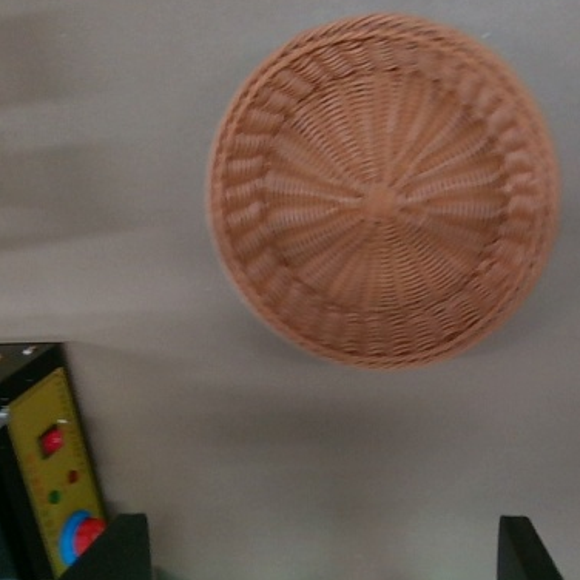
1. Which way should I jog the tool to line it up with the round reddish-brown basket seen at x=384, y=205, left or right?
Right.
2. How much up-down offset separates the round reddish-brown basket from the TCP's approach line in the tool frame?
Up by 0.103 meters.
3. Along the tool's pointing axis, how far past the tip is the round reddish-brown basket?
~0.398 meters.
